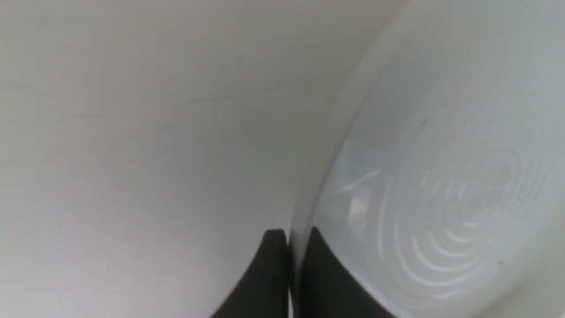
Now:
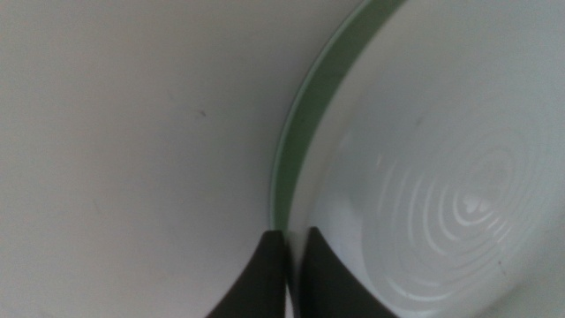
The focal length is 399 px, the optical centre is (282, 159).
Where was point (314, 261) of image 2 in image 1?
on the gripper
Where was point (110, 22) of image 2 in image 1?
out of view
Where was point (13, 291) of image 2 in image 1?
out of view
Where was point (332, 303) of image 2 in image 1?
on the gripper
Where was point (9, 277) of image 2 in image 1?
out of view
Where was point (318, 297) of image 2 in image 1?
on the gripper
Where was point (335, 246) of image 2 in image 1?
on the gripper
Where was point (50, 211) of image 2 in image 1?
out of view
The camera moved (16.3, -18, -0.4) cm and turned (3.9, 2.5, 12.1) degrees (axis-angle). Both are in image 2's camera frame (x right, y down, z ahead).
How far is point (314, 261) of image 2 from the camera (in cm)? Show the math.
Same point in image 1: it moves with the camera, so can't triangulate
Depth by eye ≈ 10.1 cm
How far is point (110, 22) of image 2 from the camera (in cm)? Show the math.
Same point in image 1: out of view, so can't triangulate
Depth by eye ≈ 12.6 cm
